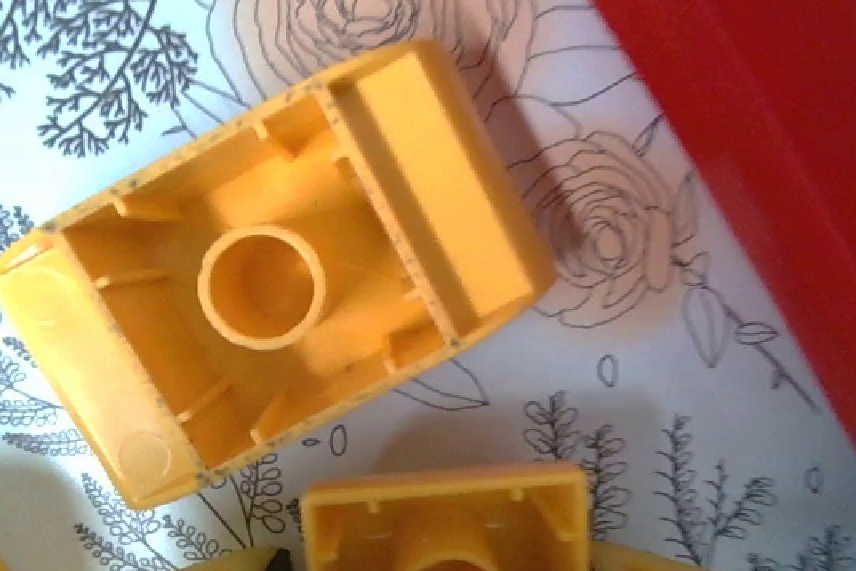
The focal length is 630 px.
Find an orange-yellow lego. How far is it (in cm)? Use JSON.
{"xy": [341, 239], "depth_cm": 8.0}
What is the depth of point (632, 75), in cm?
8.5
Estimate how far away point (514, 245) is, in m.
0.07
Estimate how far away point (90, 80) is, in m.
0.08
